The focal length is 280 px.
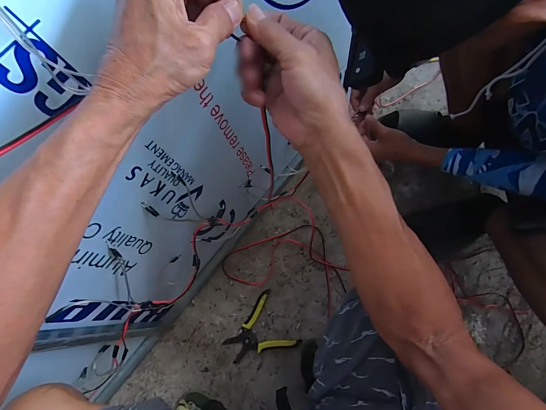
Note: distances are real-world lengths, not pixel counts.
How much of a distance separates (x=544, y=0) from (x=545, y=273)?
36.2 centimetres

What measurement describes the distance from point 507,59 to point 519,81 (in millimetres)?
36

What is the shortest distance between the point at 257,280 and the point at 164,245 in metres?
0.259

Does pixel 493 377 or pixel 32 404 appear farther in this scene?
pixel 32 404

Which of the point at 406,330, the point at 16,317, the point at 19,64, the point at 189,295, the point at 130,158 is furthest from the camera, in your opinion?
the point at 189,295

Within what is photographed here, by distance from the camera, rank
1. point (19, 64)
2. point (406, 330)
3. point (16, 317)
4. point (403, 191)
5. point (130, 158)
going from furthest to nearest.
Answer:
point (403, 191) > point (130, 158) > point (406, 330) > point (19, 64) > point (16, 317)

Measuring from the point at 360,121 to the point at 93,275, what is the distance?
548mm

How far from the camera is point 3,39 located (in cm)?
20.0

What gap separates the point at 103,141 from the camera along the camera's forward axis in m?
0.190

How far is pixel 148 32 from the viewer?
7.21 inches

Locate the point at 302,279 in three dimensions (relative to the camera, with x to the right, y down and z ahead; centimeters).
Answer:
(7.0, 17.7, 67.2)

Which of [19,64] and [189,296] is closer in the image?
[19,64]

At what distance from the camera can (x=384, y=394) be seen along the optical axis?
350 mm

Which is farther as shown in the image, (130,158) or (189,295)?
(189,295)

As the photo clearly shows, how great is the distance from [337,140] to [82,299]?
1.392 feet

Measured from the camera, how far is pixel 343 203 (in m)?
0.261

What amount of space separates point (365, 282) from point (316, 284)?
1.327ft

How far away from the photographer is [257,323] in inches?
25.62

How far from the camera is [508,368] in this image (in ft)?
2.153

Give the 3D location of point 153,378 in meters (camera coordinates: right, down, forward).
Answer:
(-0.268, 0.388, 0.629)

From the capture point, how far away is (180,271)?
23.45 inches

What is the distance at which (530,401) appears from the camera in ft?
0.674

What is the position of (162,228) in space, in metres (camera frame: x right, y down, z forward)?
(-0.180, 0.038, 0.459)
